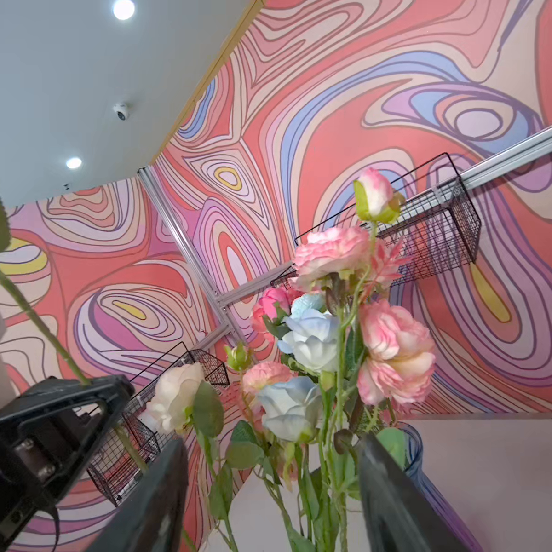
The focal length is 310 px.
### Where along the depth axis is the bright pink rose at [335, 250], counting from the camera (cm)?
22 cm, roughly.

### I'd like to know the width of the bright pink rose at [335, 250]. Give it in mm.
31 mm, roughly.

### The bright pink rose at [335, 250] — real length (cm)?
My estimate is 6 cm.

